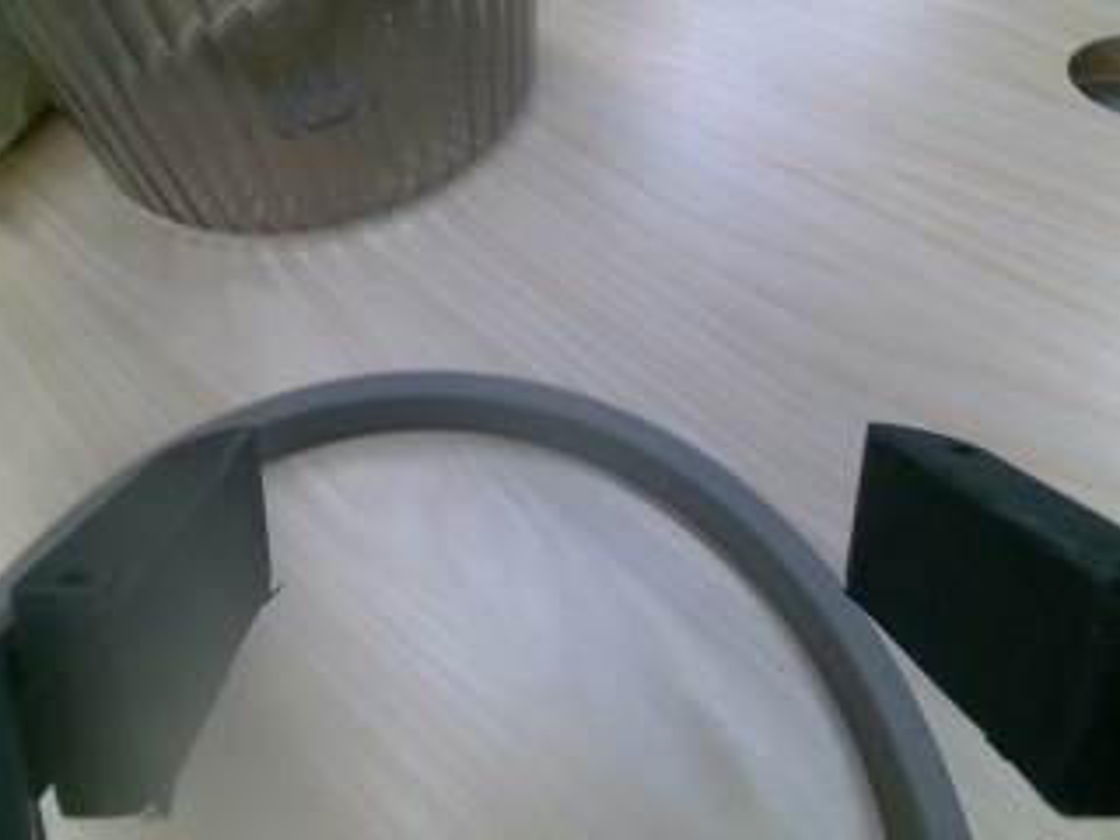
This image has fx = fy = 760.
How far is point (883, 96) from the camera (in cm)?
25.9
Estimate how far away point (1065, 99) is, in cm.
24.8
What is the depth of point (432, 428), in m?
0.202
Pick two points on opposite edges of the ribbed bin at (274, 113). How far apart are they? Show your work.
True span ≈ 13.9 cm
Edge pixels: (68, 115), (512, 115)
Apparent span = 512 - 68 = 444 px
